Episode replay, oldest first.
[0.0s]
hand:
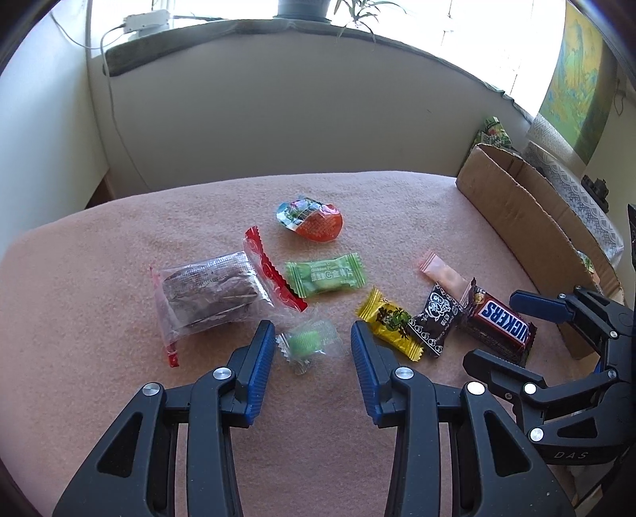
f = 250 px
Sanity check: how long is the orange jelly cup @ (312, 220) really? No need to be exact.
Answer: ~2 in
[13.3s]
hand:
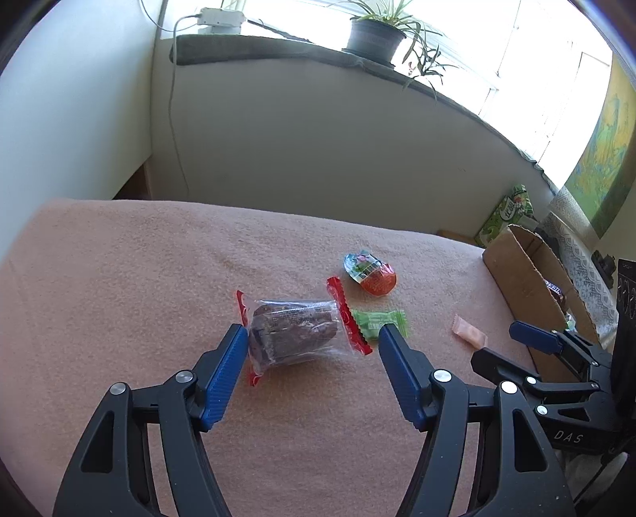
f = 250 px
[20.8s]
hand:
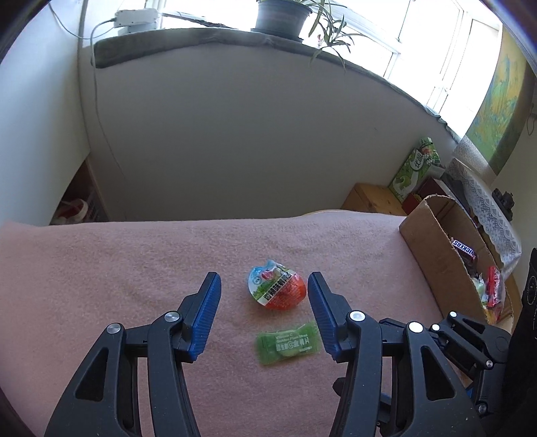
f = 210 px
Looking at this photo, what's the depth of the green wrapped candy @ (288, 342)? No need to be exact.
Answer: ~5 in
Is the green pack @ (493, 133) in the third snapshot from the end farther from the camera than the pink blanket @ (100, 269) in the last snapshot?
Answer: yes
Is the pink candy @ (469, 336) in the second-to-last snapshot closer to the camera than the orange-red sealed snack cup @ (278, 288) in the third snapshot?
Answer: no
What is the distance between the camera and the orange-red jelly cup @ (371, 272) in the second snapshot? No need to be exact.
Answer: ~7 in
